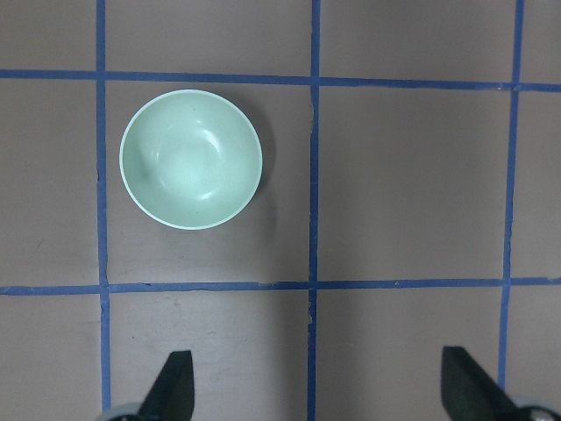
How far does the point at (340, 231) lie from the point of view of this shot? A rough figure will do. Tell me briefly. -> I'd estimate 0.48m.
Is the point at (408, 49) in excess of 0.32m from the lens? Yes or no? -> yes
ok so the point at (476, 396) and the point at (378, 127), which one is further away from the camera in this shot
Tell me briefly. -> The point at (378, 127), I'd say.
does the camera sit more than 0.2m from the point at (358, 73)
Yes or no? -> yes
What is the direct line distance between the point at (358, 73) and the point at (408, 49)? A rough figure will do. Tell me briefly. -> Around 0.07m.
